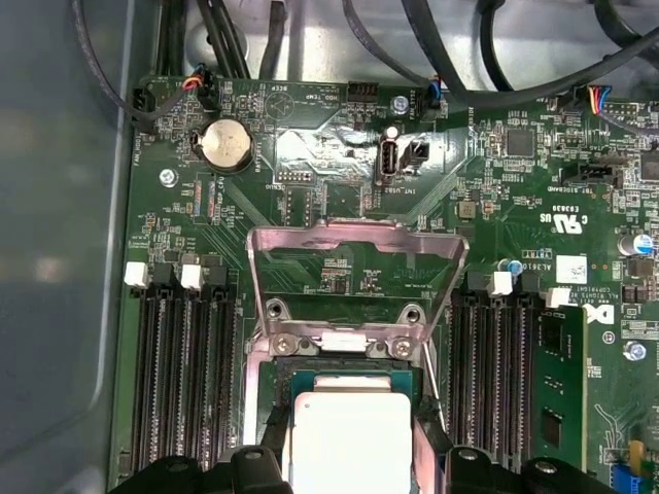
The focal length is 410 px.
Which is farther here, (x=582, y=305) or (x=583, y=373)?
(x=582, y=305)

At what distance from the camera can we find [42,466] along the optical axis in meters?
0.126

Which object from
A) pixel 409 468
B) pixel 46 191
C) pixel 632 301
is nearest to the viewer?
pixel 46 191

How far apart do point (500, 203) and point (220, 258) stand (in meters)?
0.119

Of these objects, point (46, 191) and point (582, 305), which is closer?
point (46, 191)

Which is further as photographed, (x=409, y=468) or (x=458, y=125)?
(x=458, y=125)

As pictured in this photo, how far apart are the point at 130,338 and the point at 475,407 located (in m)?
0.141

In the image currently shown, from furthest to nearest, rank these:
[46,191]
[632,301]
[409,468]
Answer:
1. [632,301]
2. [409,468]
3. [46,191]

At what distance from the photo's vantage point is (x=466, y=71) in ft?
0.617

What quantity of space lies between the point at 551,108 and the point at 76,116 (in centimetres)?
18.5

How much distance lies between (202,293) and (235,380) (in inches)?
1.45

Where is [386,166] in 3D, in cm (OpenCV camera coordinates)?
(2.3, -3.4, 16.1)

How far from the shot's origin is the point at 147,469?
9.8 centimetres

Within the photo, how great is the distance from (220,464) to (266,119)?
5.08 inches

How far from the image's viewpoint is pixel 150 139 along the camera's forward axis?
0.169 meters

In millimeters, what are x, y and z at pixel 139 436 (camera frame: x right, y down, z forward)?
(-75, 73, 160)

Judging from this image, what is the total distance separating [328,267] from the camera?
0.550 ft

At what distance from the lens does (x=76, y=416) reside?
142 millimetres

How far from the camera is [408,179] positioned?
0.171m

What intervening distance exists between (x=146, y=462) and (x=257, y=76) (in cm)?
17.1

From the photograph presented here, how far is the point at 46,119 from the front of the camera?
0.120 metres

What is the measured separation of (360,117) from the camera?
0.565 feet

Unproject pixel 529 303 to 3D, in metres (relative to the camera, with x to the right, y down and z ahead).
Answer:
(0.077, 0.019, 0.156)
